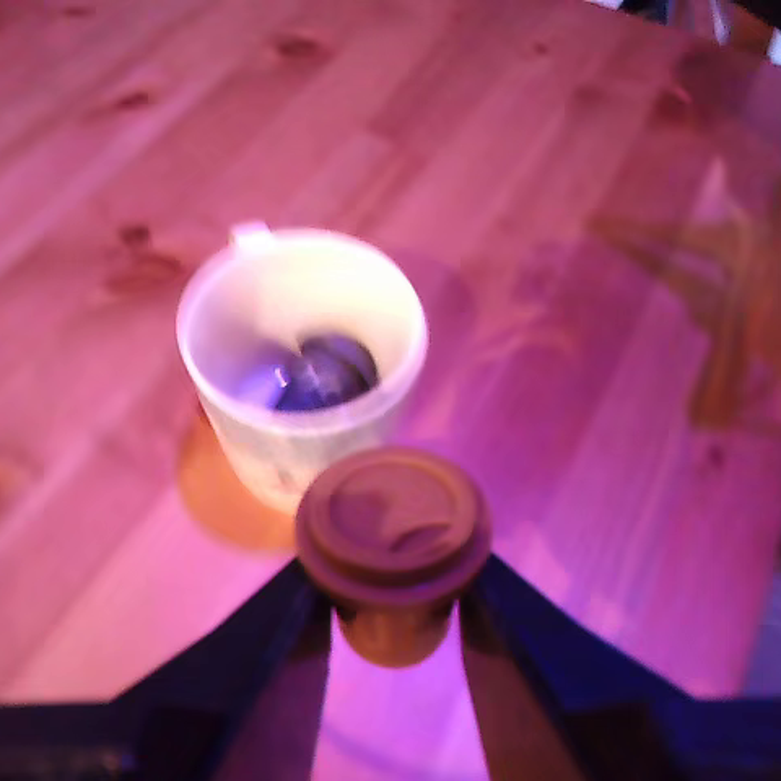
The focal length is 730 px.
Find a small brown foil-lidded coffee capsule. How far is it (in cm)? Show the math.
Pixel: (392, 545)
Edges: (301, 502), (461, 589)
Apparent size = √((461 - 301)² + (589 - 502)²) = 182 px
Real size ≈ 2.5 cm
Depth = focal length · real size / apparent size = 730 · 2.5 / 182 = 10.0 cm
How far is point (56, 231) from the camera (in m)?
0.365
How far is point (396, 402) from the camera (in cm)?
23.6
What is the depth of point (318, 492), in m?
0.105
